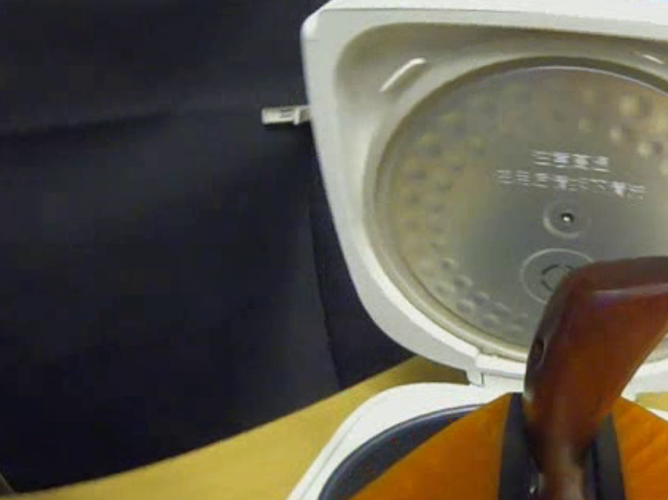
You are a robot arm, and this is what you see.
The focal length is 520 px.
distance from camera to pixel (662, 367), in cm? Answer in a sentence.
Relative to the camera, pixel (662, 367) sits at a depth of 22.8 cm.

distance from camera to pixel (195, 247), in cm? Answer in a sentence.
Relative to the camera, pixel (195, 247) sits at a depth of 101.6 cm.

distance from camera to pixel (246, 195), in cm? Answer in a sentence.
Relative to the camera, pixel (246, 195) sits at a depth of 90.7 cm.

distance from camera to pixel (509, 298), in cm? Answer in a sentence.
Relative to the camera, pixel (509, 298) sits at a depth of 24.7 cm.

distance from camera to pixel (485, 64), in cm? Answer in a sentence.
Relative to the camera, pixel (485, 64) sits at a depth of 17.7 cm.

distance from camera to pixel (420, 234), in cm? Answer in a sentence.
Relative to the camera, pixel (420, 234) sits at a depth of 25.0 cm.

